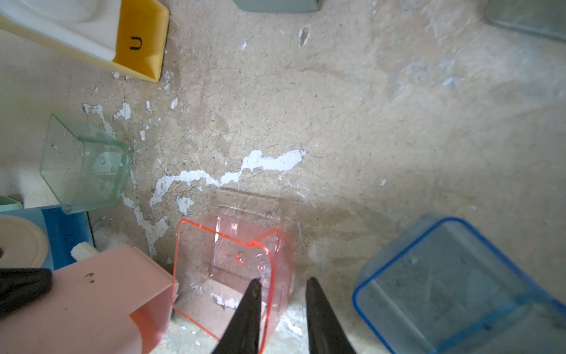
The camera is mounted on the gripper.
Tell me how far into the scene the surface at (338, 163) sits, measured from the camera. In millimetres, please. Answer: Roughly 106mm.
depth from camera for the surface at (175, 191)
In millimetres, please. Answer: That's 148mm.
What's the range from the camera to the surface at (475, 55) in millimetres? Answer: The camera is 84mm from the surface at (475, 55).
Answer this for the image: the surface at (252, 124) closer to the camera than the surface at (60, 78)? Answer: yes
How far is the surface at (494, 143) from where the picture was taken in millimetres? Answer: I'd estimate 83mm.
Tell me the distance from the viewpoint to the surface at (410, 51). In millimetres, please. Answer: 92mm from the camera.
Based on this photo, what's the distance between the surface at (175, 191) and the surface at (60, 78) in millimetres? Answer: The distance is about 182mm.
